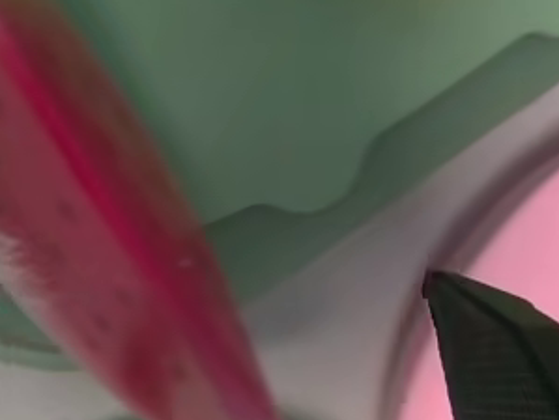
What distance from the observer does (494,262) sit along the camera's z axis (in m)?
0.24

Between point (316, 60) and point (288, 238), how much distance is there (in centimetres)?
5.0

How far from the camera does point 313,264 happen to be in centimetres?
22.1

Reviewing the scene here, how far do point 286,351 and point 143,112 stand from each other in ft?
0.28

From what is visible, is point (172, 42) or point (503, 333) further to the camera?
point (172, 42)

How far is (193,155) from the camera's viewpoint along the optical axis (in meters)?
0.19

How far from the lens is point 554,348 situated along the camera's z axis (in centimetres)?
10.1

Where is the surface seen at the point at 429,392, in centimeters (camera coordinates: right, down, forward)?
(4.8, 6.0, 25.0)

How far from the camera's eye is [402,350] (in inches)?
9.72

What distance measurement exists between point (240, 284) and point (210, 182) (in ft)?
0.11

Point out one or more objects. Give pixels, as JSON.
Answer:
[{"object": "wedge", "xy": [88, 215]}]

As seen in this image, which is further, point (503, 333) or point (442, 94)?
point (442, 94)

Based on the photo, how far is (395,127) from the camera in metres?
0.22

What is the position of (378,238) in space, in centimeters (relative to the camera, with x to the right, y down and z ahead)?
(2.9, 0.9, 23.0)

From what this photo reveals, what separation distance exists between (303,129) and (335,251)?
1.55 inches

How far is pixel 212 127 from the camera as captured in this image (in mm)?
194

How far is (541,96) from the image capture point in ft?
0.81
